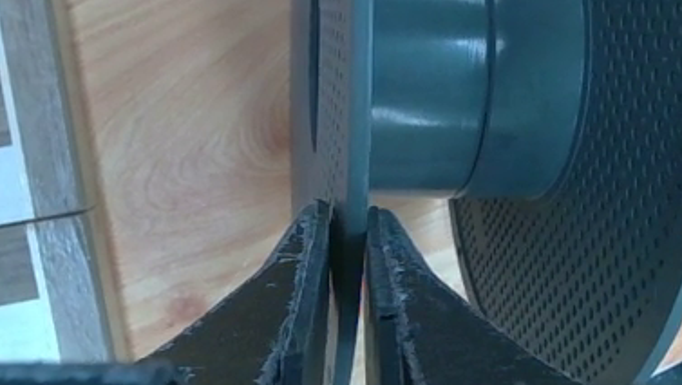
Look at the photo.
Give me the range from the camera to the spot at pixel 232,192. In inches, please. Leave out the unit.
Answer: 12.5
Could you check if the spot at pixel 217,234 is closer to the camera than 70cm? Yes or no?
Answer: Yes.
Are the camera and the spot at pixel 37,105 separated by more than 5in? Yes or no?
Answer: Yes.
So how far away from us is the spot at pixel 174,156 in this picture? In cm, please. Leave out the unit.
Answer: 31.3
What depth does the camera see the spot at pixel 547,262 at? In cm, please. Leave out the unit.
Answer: 19.4
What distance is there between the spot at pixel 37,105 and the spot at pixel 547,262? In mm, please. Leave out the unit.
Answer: 188
